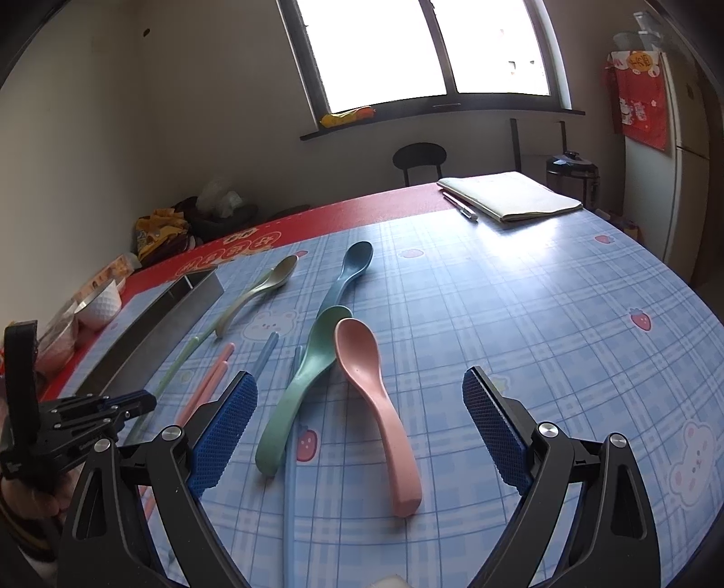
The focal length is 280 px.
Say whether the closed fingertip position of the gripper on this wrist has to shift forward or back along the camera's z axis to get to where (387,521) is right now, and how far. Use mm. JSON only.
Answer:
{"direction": "back", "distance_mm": 18}

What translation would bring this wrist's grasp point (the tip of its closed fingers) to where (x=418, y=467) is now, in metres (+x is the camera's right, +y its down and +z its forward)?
(0.033, 0.056, 0.004)

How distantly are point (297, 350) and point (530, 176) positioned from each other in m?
1.514

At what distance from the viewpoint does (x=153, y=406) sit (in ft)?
0.655

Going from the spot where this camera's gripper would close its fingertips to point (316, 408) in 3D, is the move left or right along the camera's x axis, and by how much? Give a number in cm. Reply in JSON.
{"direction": "left", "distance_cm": 2.9}

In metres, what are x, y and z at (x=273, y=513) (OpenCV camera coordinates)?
(-0.049, 0.125, 0.125)

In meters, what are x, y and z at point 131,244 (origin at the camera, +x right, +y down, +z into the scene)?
(-0.990, -0.252, 0.916)

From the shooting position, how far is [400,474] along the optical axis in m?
0.118

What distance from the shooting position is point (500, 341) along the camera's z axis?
19.0 centimetres

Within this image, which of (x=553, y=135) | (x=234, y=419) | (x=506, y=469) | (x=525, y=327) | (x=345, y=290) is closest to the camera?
(x=506, y=469)

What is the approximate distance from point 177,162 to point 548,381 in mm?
1694

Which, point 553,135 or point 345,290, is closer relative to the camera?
point 345,290

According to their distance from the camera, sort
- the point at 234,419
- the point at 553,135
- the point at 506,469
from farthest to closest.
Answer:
the point at 553,135
the point at 234,419
the point at 506,469

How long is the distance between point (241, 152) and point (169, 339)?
1221 millimetres

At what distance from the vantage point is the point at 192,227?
104.3cm

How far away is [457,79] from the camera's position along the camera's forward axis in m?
1.043

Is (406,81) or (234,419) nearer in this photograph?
(234,419)

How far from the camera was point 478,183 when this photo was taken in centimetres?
49.0

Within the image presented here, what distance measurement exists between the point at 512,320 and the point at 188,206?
4.474 ft

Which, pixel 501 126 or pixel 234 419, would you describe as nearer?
pixel 234 419

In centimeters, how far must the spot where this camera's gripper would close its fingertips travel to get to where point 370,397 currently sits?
3.7

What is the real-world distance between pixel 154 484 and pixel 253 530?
11.6cm

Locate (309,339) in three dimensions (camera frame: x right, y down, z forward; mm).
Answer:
(-39, 32, 229)

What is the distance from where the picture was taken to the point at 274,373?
0.225 m

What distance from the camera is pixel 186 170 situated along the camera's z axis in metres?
1.183

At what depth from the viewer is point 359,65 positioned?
103.1 cm

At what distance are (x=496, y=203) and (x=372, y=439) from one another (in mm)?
383
